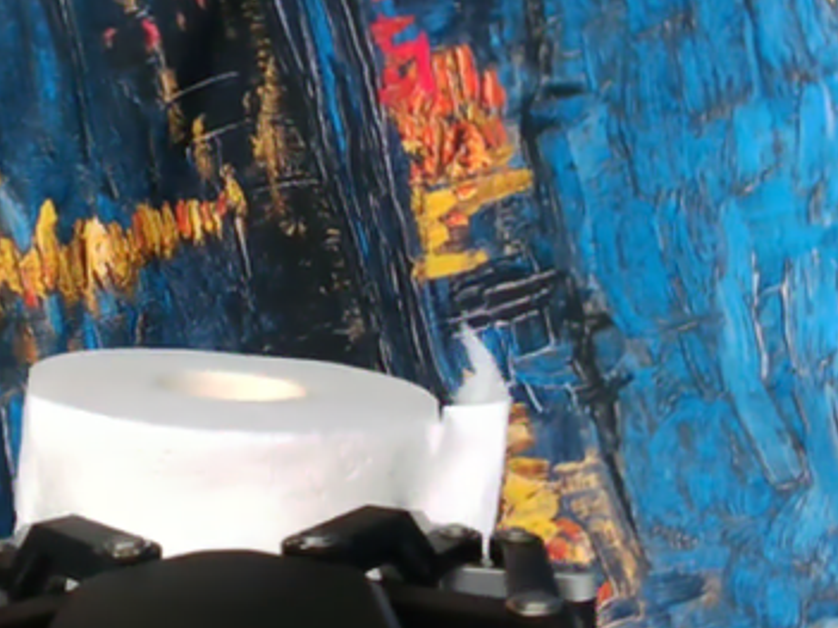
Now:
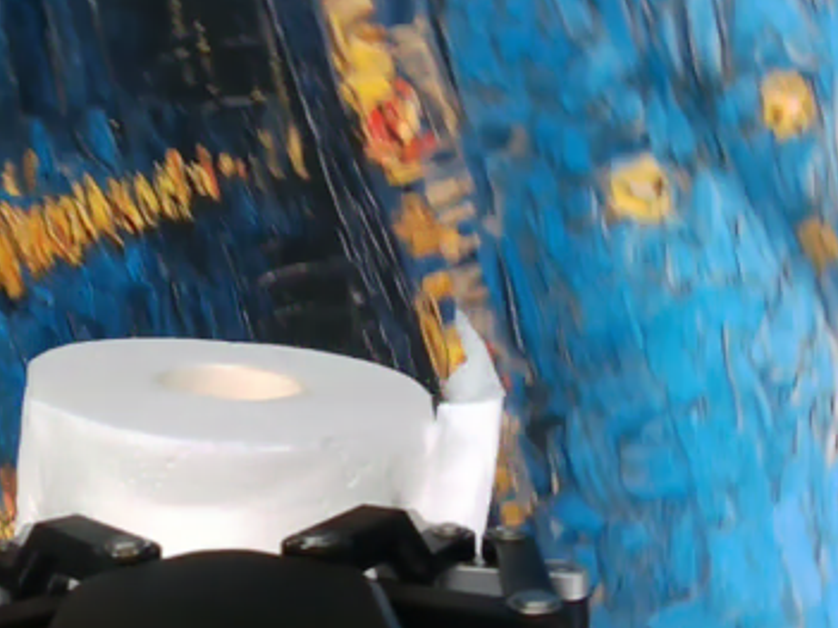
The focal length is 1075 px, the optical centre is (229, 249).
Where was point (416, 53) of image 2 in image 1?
[588, 492]
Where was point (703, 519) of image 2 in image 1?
out of view
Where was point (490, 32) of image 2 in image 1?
[678, 470]
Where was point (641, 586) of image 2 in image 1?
out of view
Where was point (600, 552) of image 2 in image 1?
out of view
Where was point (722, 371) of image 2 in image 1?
out of view
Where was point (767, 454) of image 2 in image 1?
out of view
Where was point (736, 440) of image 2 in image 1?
out of view
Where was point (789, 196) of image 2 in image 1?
out of view
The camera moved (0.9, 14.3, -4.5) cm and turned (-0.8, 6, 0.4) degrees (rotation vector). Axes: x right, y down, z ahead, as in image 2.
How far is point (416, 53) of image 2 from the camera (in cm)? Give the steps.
Same point in image 1: (588, 492)
Lens distortion: small
Without the rotation = (588, 492) rotated by (0.8, -6, -0.4) degrees = (467, 468)
Parallax in y = 468 - 53 = 415 px
Pixels from centre = 468 - 249 = 219 px
Depth = (focal length × move down - pixels from centre × move ahead) / parallax = (1075 × 14.3 - 219 × (-4.5)) / 415 = (15372.5 - (-985.5)) / 415 = 16358 / 415 = 39.4 cm
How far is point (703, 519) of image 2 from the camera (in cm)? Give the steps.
Same point in image 1: out of view, so can't triangulate
Estimated depth ≈ 42.3 cm
